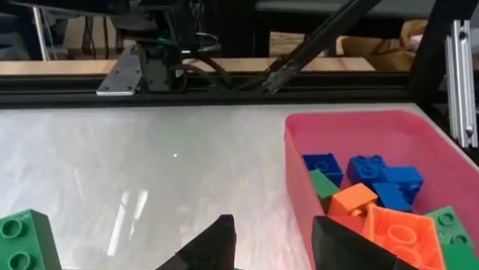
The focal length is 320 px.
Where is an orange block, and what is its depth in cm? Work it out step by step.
Position in the image: (353, 201)
Endpoints: (332, 200), (377, 198)
Span in the image = sqrt((377 - 332)^2 + (200 - 198)^2) = 45 px
True span: about 3.5 cm
Distance from the camera = focal length * true span / span in the image = 320 * 3.5 / 45 = 24.9 cm
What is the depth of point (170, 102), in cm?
42.9
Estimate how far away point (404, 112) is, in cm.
29.2
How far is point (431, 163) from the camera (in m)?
0.27
